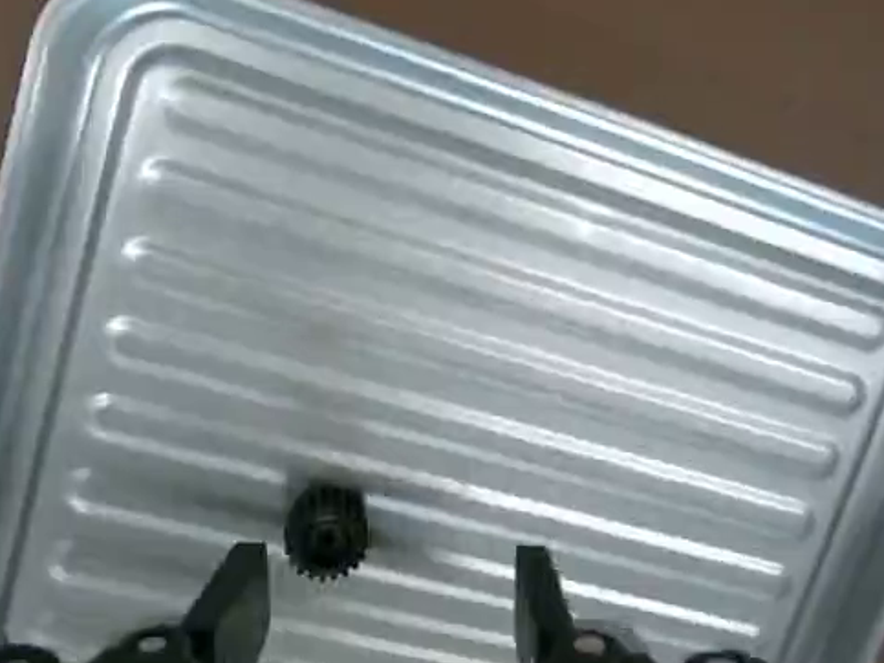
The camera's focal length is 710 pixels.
Estimate how much forward motion is left before the fingertips draw even with the small dark toothed metal gear. (in centimeters)
1.9 centimetres
What's the offset between my fingertips and the tray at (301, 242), per axis of my own frame in centimeters?
2.4 centimetres left; 7.3 centimetres up; 2.9 centimetres forward
Is the small dark toothed metal gear to your left, gripper-wise? Reply YES or NO.
YES
